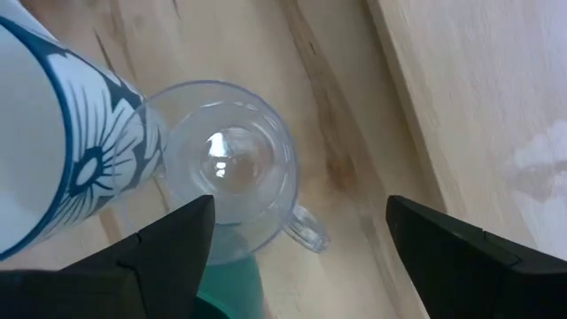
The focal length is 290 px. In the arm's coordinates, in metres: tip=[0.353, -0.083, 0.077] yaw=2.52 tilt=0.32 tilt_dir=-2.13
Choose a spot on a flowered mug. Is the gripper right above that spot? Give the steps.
Flowered mug: pixel (69, 103)
Where the gripper would land: (300, 181)
Offset right in the image ≈ -0.078 m
Offset up in the image ≈ 0.037 m
Image right, in the arm's axes = (cos(yaw), sin(yaw)) = (cos(2.52), sin(2.52)) = (-0.813, 0.582)
Image up, in the arm's axes = (-sin(yaw), cos(yaw)) = (-0.582, -0.813)
Move = offset right × image right + offset up × image up = -0.078 × (-0.813, 0.582) + 0.037 × (-0.582, -0.813) = (0.042, -0.075) m
New position = tip + move = (0.353, -0.083) + (0.042, -0.075) = (0.395, -0.158) m
Distance to move = √(0.042² + (-0.075)²) = 0.086 m
Lined up (within 0.02 m)? 0.086 ≥ 0.02, so no
